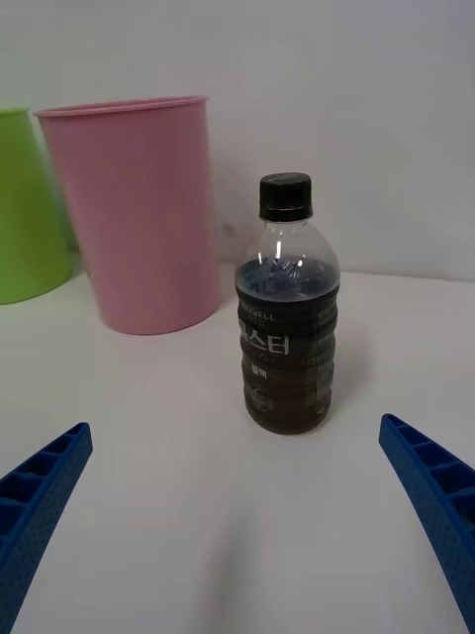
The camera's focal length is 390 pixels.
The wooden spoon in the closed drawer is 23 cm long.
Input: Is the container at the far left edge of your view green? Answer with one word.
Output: Yes
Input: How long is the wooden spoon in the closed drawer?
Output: 23 cm
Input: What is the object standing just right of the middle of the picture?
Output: It is a clear bottle of dark liquid with a black cap.
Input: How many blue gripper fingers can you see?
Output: Two fingers
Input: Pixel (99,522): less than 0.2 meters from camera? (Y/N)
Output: N.
